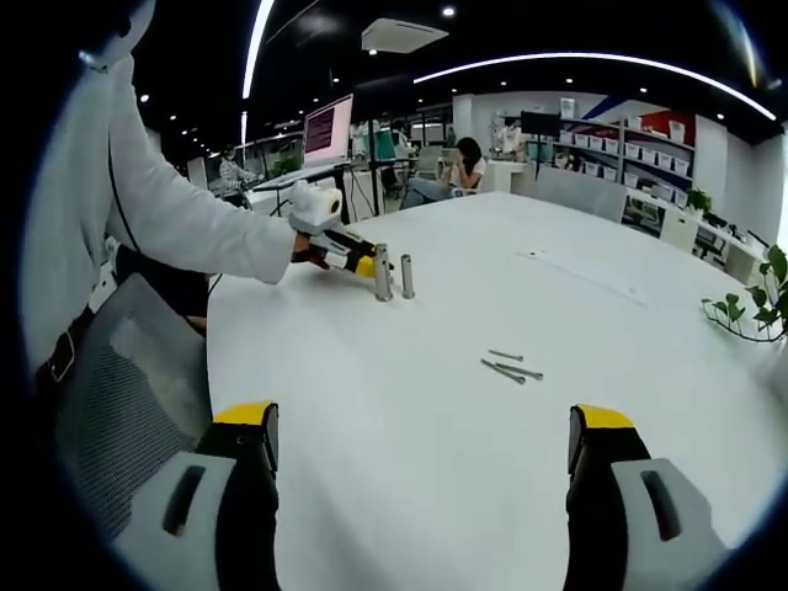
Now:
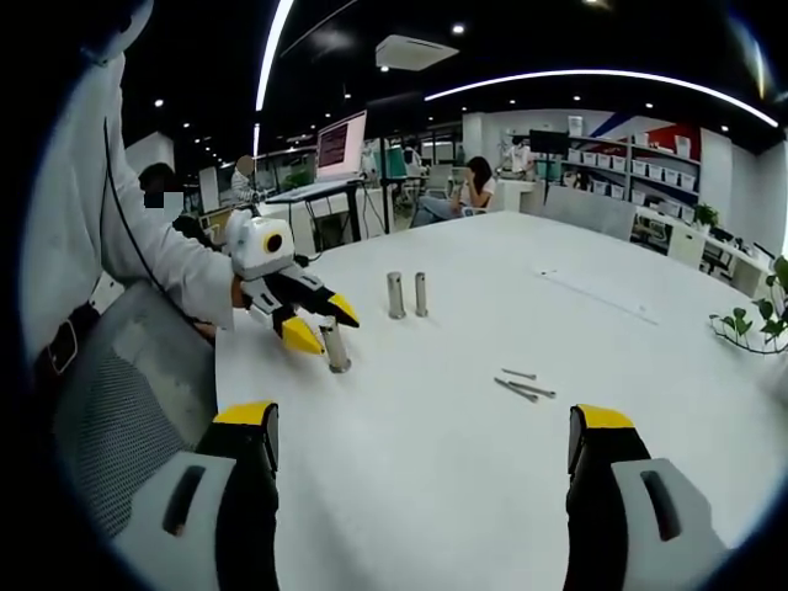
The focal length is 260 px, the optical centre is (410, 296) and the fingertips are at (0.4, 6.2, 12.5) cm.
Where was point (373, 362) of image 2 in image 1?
[362, 346]
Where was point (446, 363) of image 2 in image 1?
[433, 345]
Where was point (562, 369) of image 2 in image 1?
[550, 352]
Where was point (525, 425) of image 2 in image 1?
[514, 410]
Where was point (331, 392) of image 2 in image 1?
[320, 377]
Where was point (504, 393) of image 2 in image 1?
[492, 376]
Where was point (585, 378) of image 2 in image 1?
[573, 360]
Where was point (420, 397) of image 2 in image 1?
[407, 380]
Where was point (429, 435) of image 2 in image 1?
[416, 419]
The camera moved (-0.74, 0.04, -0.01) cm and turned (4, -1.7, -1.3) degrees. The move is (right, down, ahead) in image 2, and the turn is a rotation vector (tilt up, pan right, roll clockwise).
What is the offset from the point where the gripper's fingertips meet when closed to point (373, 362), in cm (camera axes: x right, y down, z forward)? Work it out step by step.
Match in image 1: (362, 346)
Lens distortion: small
Corrected for the turn = (362, 346) rotated by (-4, 1.7, 1.3) degrees = (368, 364)
Parallax in x = 368 − 373 = -5 px, too small to triangulate
Estimated depth ≈ 29.1 cm
Right of the camera ≈ -4.3 cm
Down from the camera ≈ 7.6 cm
From the fingertips = (right, down, depth) − fingertips = (-4.3, 7.6, 29.1) − (0.4, 6.2, 12.5) = (-4.7, 1.4, 16.6) cm
Would the fingertips close on that exact spot? no
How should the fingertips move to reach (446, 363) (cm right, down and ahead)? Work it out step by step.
Match in image 1: (433, 345)
Lens distortion: small
Corrected for the turn = (433, 345) rotated by (-4, 1.7, 1.3) degrees = (440, 365)
Parallax in x = 440 − 446 = -6 px, too small to triangulate
Estimated depth ≈ 28.3 cm
Right of the camera ≈ 4.0 cm
Down from the camera ≈ 7.6 cm
From the fingertips = (right, down, depth) − fingertips = (4.0, 7.6, 28.3) − (0.4, 6.2, 12.5) = (3.6, 1.4, 15.8) cm
Would the fingertips close on that exact spot? no
